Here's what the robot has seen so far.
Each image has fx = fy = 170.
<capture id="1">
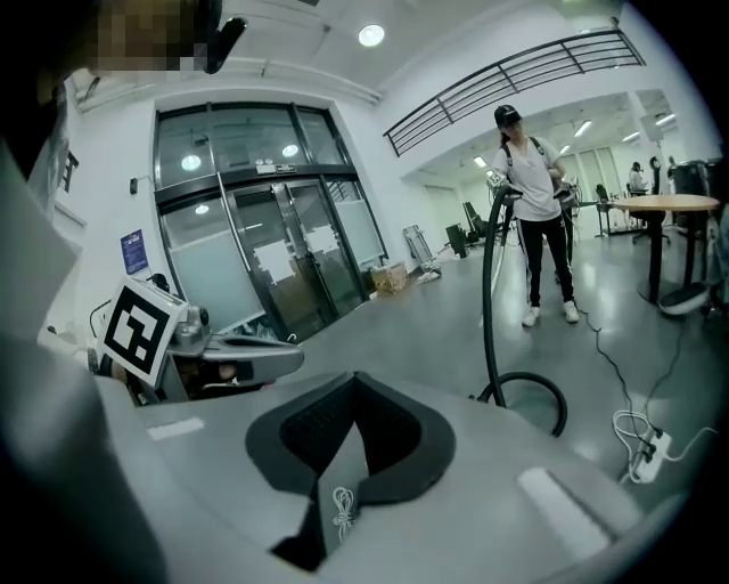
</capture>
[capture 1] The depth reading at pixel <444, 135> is 255 centimeters.
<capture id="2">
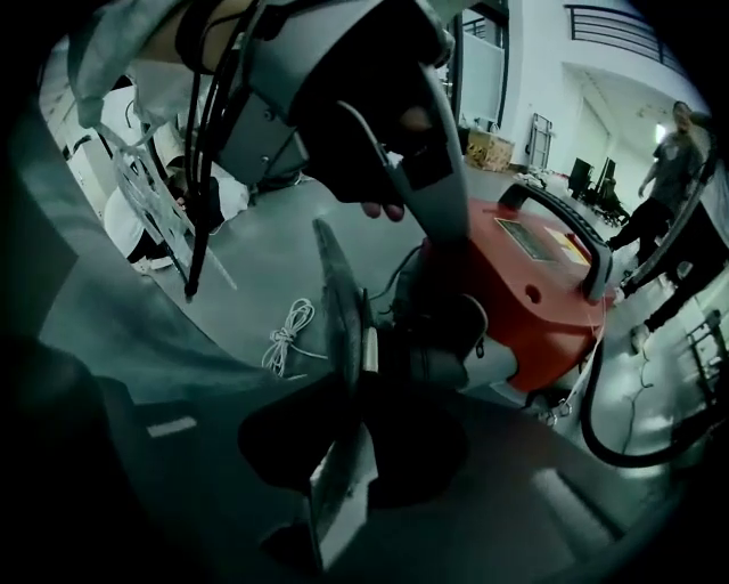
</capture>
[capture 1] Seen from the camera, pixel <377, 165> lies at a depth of 325 centimeters.
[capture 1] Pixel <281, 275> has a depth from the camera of 230 centimeters.
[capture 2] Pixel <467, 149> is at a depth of 179 centimeters.
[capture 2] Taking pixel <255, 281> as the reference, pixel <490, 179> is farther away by 73 centimeters.
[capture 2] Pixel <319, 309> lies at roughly 66 centimeters from the camera.
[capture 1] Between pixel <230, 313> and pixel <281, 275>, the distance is 85 centimeters.
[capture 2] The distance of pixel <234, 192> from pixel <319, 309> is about 157 centimeters.
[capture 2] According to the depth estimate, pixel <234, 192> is 129 centimeters from the camera.
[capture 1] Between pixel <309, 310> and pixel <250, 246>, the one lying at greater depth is pixel <309, 310>.
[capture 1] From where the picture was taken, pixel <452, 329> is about 148 centimeters away.
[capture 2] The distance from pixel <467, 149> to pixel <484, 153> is 30 centimeters.
